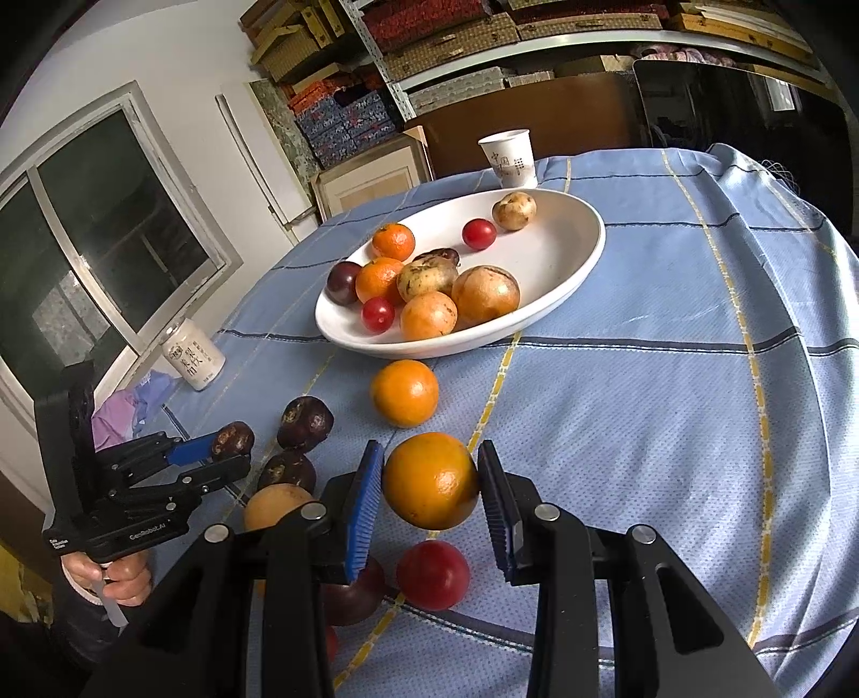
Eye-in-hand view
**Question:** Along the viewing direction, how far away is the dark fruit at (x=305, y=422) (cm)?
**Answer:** Around 20.4 centimeters

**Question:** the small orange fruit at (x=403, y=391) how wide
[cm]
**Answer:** Around 3.7 centimeters

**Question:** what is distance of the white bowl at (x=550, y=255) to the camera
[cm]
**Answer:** Around 25.5 centimeters

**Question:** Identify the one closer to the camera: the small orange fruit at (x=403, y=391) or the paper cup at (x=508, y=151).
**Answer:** The small orange fruit

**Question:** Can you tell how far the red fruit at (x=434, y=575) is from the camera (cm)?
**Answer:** Around 10.7 centimeters

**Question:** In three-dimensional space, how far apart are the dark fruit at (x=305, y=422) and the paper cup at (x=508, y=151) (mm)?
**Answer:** Around 396 millimeters

